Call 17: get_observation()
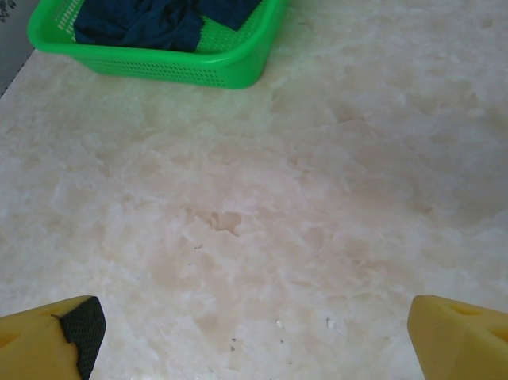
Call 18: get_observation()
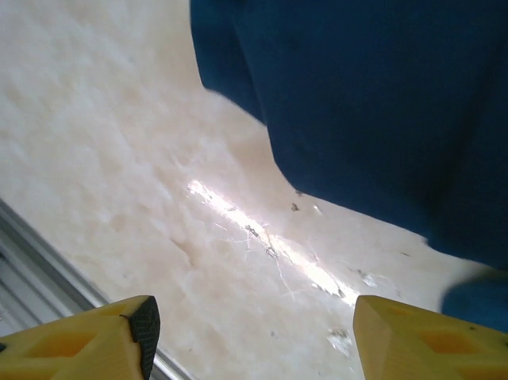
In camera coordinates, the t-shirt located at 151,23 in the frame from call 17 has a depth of 0.473 metres.
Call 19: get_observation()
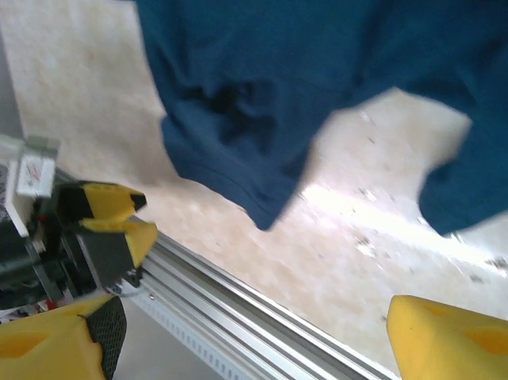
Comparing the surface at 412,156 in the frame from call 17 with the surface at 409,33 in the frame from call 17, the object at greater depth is the surface at 409,33 in the frame from call 17.
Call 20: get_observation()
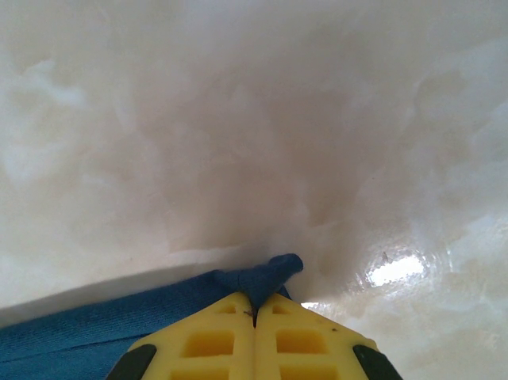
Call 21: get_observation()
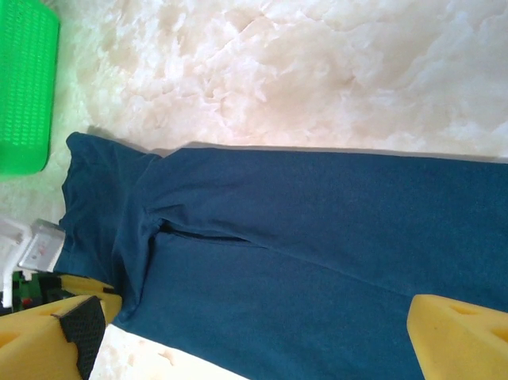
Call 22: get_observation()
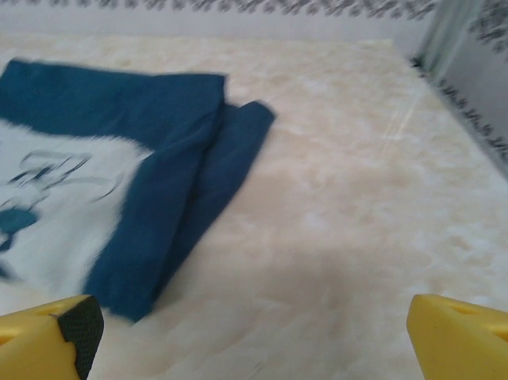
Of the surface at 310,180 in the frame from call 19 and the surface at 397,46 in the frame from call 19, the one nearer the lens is the surface at 397,46 in the frame from call 19.
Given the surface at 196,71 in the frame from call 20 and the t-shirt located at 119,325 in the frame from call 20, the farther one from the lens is the t-shirt located at 119,325 in the frame from call 20.
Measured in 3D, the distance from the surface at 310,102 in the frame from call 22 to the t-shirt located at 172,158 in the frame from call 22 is 0.191 metres.
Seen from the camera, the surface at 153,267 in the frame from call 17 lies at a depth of 0.375 metres.
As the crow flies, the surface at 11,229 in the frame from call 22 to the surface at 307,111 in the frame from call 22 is 0.269 metres.
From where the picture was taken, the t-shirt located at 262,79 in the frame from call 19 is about 0.228 metres away.
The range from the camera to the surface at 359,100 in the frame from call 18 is 0.135 metres.
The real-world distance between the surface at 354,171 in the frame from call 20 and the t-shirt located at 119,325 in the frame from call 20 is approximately 0.090 metres.
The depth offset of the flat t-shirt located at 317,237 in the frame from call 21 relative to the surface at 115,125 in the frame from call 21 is -0.181 metres.
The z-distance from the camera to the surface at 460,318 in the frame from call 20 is 0.093 metres.
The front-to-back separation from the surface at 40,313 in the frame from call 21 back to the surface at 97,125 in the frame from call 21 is 0.385 metres.
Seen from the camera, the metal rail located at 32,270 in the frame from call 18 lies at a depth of 0.286 metres.
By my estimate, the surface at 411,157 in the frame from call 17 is 0.346 metres from the camera.
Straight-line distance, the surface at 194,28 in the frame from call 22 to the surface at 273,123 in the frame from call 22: 0.219 metres.
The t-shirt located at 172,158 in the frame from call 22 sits 0.210 metres from the camera.
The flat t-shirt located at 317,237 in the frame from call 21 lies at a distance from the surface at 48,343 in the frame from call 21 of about 0.211 metres.
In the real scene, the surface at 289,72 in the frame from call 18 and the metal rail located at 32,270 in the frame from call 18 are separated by 0.293 metres, point to point.
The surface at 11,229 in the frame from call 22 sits 0.172 metres from the camera.
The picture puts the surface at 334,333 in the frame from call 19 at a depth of 0.278 metres.
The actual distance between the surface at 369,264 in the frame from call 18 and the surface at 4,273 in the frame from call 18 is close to 0.342 metres.
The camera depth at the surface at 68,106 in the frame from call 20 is 0.088 metres.
